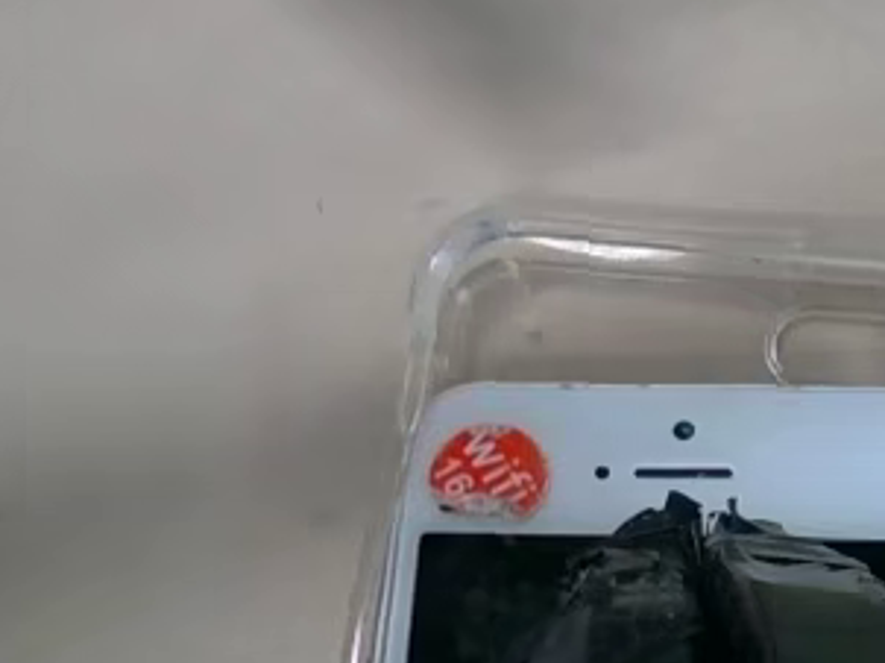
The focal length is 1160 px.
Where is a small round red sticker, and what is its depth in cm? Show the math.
Location: (490, 467)
Edge pixels: (430, 465), (549, 474)
Span in pixels = sqrt((549 - 430)^2 + (474 - 465)^2) = 119 px
Physical span ≈ 1.2 cm
Depth = focal length * physical span / span in pixels = 1160 * 1.2 / 119 = 11.7 cm
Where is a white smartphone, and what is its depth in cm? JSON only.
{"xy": [681, 476], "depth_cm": 11.0}
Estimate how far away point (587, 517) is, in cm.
11.0
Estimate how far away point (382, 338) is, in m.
0.123
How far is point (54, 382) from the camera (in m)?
0.122
